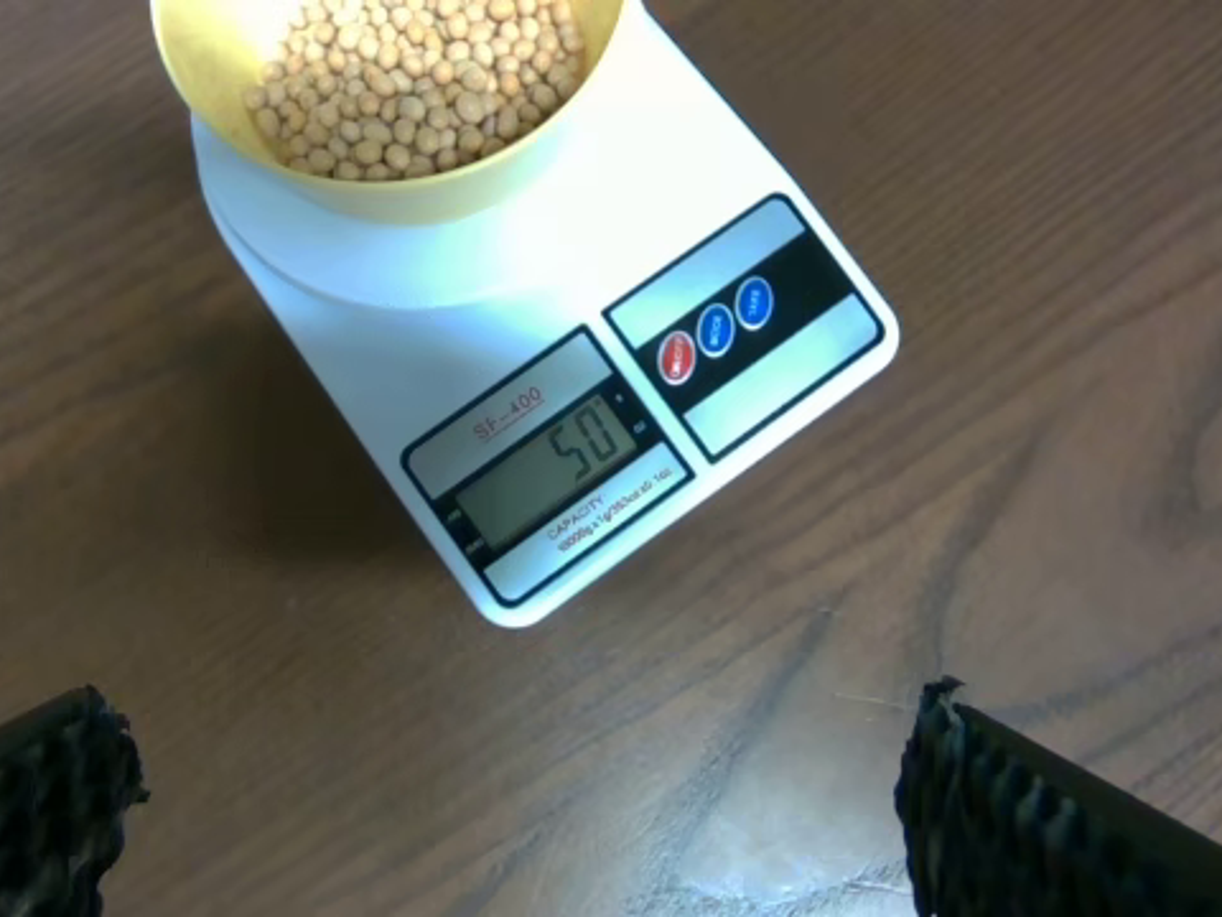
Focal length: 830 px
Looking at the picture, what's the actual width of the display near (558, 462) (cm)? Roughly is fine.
~2 cm.
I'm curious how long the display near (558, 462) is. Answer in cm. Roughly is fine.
~5 cm.
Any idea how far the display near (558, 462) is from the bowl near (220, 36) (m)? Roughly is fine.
~0.14 m.
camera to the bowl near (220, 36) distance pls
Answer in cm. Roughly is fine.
~21 cm.
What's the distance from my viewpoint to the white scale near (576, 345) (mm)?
~243 mm.
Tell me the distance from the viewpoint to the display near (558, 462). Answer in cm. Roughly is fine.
~24 cm.
